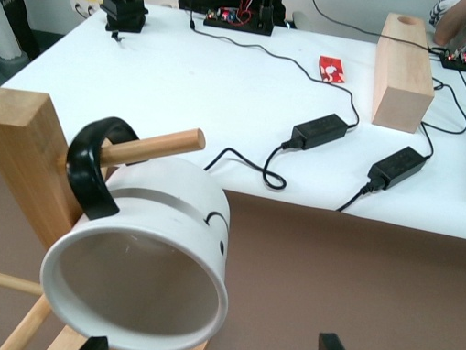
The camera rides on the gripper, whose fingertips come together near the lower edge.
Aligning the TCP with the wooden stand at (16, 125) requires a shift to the left.
